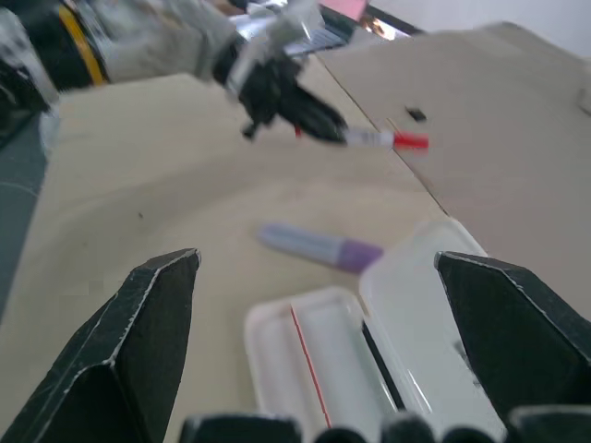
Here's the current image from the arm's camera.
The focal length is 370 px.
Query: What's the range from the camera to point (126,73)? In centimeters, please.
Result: 28.8 centimeters
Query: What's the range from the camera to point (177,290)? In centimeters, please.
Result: 8.4 centimeters
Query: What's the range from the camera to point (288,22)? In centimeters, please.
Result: 30.2 centimeters
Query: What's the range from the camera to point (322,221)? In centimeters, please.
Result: 34.9 centimeters
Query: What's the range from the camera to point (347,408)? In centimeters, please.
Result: 23.4 centimeters
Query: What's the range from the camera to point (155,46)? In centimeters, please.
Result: 28.6 centimeters
